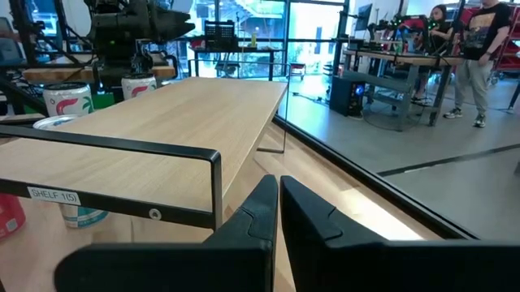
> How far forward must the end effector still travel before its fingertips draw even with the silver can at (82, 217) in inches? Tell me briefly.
6.7 inches more.
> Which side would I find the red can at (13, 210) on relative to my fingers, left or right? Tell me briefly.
Easy: left.
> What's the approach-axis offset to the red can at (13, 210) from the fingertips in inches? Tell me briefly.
Around 6.8 inches to go.
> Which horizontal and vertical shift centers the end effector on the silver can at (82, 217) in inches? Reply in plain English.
Needs 8.8 inches left and 5.6 inches down to point at the silver can at (82, 217).
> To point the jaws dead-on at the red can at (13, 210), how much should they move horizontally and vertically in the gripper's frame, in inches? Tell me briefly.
Go 12.2 inches left and 5.3 inches down.
